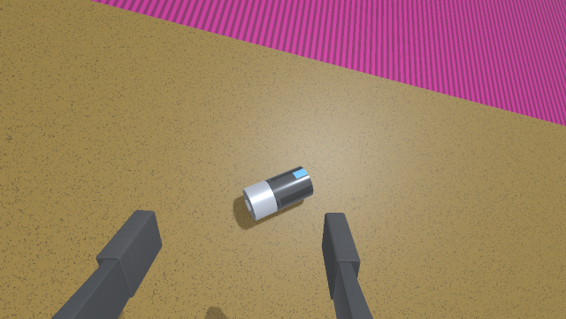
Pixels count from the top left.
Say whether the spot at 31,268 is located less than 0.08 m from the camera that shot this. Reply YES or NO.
NO
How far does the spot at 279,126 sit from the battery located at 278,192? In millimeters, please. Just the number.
73
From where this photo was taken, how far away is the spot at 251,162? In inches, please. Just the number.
9.0
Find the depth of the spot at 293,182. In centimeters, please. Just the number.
20.2
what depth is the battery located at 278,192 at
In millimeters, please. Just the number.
197
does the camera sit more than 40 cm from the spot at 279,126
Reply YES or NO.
NO
